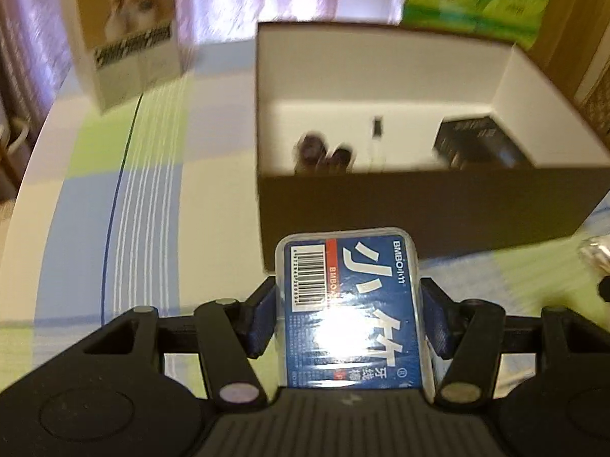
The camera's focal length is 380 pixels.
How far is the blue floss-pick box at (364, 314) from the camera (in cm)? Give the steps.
Actual size ≈ 4.9 cm
Endpoints: (278, 320), (419, 311)
Size in pixels = √((419 − 278)² + (320 − 311)²) = 141 px
Distance from the camera = focal length × actual size / size in pixels = 380 × 4.9 / 141 = 13.2 cm
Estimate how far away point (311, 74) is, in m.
0.444
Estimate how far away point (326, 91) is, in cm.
46.7
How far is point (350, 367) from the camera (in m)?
0.116
